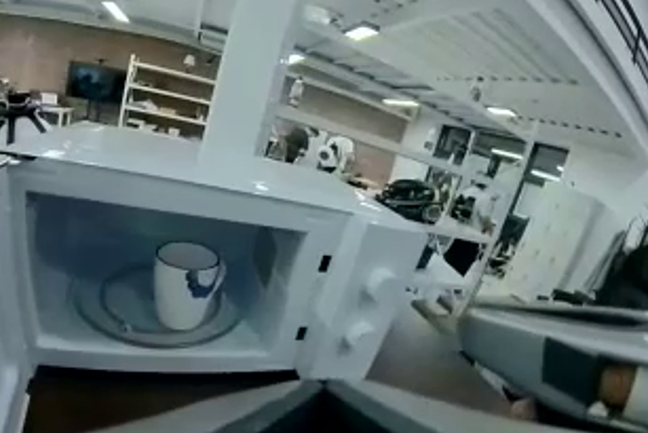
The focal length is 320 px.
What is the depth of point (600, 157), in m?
4.062
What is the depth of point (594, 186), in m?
4.118
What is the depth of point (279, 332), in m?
0.371
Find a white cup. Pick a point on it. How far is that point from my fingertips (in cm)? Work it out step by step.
Where the fingertips would meet: at (345, 381), depth ≈ 11.0 cm
White cup: at (188, 271), depth ≈ 32.2 cm
Ahead = object depth - fingertip depth = 32.2 - 11.0 = 21.2 cm
Right of the fingertips ≈ -15.0 cm
Down from the fingertips ≈ -1.5 cm
Distance = sqrt(ahead^2 + right^2 + down^2) = sqrt(21.2^2 + (-15.0)^2 + (-1.5)^2) = 26.0 cm
